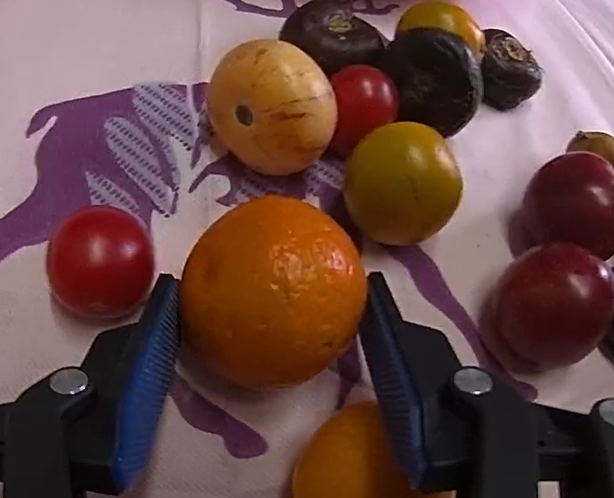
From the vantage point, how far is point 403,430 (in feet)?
0.268

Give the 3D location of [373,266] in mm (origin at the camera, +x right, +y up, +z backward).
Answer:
(21, -6, -156)

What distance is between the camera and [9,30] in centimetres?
17.4

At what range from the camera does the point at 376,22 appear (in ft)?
0.733

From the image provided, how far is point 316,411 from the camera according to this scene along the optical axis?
12.8 centimetres

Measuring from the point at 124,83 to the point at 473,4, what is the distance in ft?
0.674

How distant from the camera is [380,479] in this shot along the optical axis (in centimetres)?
9.4

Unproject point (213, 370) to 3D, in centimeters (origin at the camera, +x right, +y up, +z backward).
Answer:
(-2.2, -3.0, -11.9)

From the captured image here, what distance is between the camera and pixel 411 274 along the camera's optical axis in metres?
0.157

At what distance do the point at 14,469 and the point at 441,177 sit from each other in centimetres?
12.6

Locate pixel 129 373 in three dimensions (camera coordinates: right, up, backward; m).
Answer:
(-0.031, -0.023, -0.084)

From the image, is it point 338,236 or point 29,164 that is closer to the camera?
point 338,236

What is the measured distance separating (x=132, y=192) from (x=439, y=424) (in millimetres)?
116

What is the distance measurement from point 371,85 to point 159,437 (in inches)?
4.96

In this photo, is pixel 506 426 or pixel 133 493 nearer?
pixel 506 426

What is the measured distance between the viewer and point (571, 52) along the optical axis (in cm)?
25.4

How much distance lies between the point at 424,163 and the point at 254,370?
7.4 centimetres

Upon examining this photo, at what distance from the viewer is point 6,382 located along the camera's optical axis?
112 mm

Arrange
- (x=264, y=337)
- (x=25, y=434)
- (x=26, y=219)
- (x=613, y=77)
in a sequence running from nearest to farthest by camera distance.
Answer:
(x=25, y=434) < (x=264, y=337) < (x=26, y=219) < (x=613, y=77)

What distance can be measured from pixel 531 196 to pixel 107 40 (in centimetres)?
17.6

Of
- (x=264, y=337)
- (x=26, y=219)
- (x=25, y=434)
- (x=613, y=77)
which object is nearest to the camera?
(x=25, y=434)

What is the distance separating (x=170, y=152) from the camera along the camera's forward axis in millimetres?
160

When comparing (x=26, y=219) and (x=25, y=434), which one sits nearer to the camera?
(x=25, y=434)
